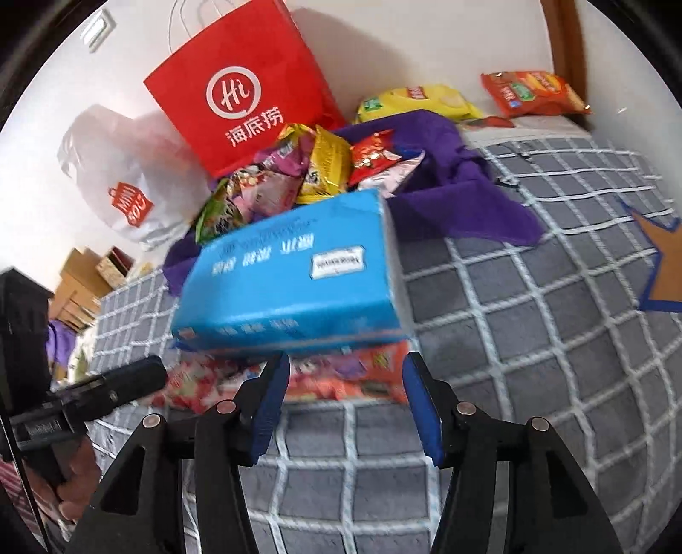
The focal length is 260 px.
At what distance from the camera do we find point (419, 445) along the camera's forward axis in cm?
11.5

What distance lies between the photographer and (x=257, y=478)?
4.94 inches

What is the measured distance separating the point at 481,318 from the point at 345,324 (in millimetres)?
82

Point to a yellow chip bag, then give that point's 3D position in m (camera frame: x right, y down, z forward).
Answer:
(418, 102), at (0.103, -0.267, 0.296)

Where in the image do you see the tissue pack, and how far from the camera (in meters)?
(294, 277), 0.132 meters

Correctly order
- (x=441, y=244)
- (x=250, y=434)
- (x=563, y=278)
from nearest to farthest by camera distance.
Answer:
(x=250, y=434), (x=563, y=278), (x=441, y=244)

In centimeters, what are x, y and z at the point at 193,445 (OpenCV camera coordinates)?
(-4.6, 4.7, 5.9)

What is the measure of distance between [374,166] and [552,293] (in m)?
0.181

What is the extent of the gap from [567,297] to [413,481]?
14.1 cm

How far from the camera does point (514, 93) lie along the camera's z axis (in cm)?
25.7

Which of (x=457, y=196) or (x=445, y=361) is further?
(x=457, y=196)

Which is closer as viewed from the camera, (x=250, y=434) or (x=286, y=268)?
(x=250, y=434)

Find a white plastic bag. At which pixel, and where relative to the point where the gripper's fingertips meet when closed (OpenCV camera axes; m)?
(128, 200), offset (-0.398, -0.199, 0.207)

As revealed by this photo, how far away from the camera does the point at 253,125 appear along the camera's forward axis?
0.310 metres

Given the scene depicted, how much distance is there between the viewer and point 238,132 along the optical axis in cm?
31.7

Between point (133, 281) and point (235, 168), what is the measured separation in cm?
26.3

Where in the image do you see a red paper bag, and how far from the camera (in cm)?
[243, 94], 26.8 cm

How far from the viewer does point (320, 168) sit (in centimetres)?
24.2

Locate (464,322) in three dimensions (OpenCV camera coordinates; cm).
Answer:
(7.0, 1.9, 14.5)

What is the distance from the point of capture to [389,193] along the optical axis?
0.203 metres

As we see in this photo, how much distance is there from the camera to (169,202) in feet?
1.199
